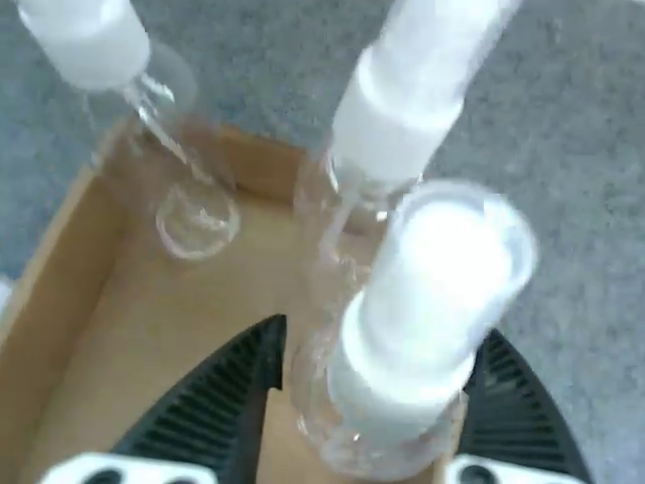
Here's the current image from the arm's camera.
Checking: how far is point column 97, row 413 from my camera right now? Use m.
Point column 97, row 413 sits about 0.178 m away.
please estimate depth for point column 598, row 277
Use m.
Approximately 0.206 m.
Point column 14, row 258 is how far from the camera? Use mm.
Roughly 199 mm.
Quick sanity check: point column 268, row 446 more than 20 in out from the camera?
No.
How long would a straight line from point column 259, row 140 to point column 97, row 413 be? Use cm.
Around 12.4 cm.
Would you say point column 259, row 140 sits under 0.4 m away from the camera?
Yes.
